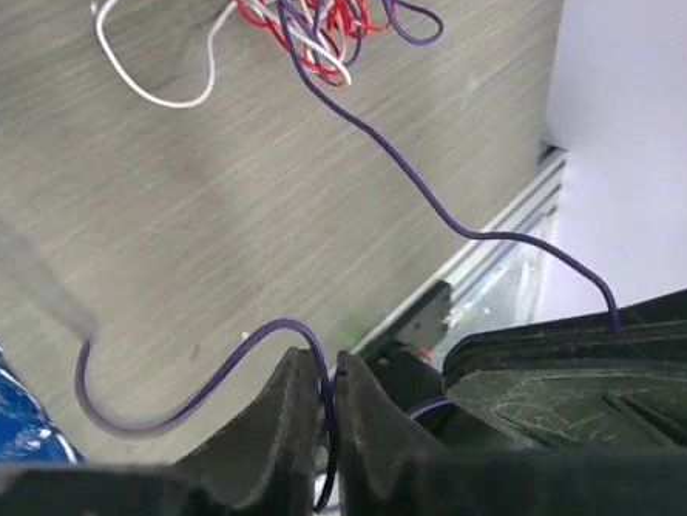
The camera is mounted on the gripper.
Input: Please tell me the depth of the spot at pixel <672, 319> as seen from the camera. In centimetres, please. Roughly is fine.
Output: 14
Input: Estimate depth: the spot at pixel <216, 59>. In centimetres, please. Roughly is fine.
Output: 25
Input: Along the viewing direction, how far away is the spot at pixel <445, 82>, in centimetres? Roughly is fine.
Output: 40
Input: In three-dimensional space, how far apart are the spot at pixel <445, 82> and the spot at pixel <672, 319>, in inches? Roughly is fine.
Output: 11
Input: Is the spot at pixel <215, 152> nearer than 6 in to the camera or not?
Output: No.
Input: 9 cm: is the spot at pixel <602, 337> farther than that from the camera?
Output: Yes.
